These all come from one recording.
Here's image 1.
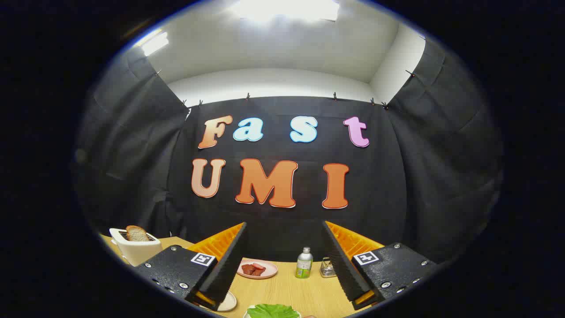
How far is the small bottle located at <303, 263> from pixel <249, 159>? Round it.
Approximately 0.75 m

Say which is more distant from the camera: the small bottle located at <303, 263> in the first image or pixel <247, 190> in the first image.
Pixel <247, 190> in the first image

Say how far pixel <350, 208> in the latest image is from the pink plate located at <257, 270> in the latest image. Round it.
Approximately 0.62 m

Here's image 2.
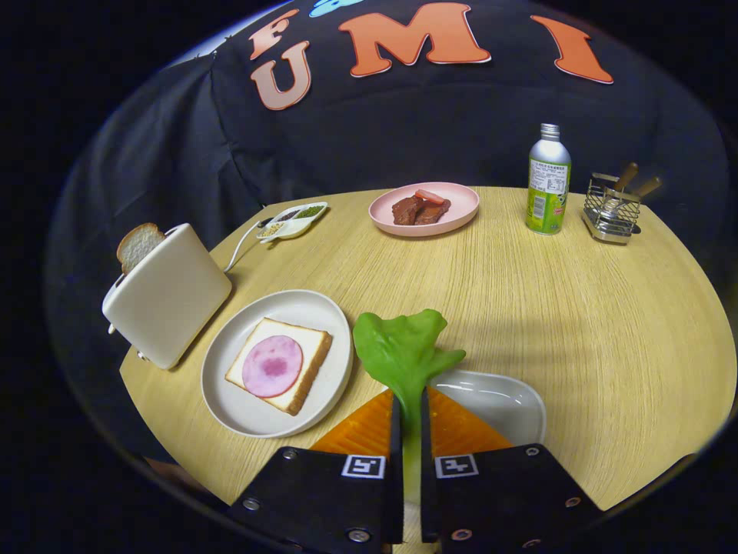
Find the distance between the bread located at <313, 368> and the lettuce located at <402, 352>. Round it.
Approximately 0.12 m

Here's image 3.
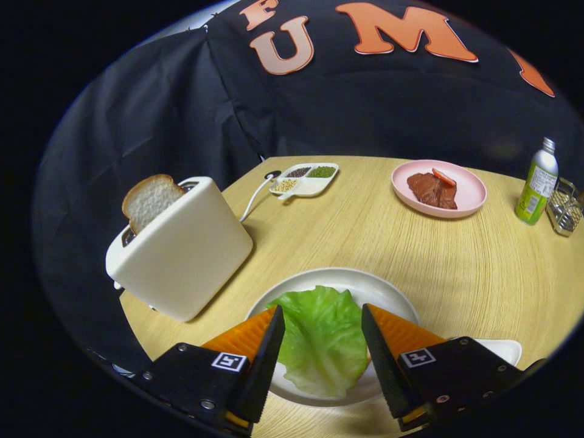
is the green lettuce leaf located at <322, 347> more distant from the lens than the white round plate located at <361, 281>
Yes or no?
No

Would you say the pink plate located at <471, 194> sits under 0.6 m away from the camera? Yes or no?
Yes

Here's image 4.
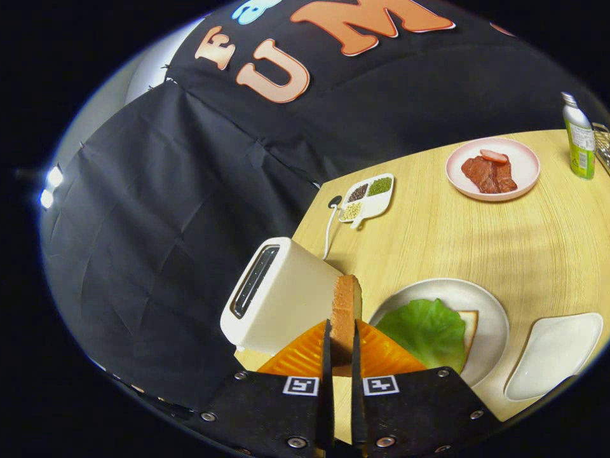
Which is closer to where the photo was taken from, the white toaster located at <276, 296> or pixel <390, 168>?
The white toaster located at <276, 296>

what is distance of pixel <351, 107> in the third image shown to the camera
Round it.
Approximately 0.54 m

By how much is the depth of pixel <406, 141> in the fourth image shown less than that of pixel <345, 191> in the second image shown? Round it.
0.24 m

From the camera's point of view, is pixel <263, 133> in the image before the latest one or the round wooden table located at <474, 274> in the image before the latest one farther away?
Pixel <263, 133> in the image before the latest one

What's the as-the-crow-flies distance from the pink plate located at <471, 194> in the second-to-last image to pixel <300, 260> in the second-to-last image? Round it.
Approximately 0.36 m

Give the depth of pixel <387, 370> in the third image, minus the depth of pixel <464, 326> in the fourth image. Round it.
-0.11 m

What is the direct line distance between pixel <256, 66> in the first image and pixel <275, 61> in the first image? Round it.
Approximately 0.34 m

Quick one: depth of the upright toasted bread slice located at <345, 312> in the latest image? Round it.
Approximately 0.13 m

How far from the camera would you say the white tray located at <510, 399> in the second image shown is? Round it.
Approximately 0.15 m

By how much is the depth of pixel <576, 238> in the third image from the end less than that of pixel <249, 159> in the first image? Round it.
0.65 m

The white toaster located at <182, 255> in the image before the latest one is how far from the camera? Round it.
Approximately 0.23 m

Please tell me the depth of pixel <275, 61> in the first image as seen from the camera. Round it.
Approximately 1.73 m

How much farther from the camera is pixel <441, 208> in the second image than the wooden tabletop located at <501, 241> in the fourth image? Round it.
0.22 m

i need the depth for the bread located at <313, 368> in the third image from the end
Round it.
Approximately 0.23 m

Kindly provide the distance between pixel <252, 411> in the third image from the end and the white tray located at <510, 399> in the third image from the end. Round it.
Approximately 0.24 m

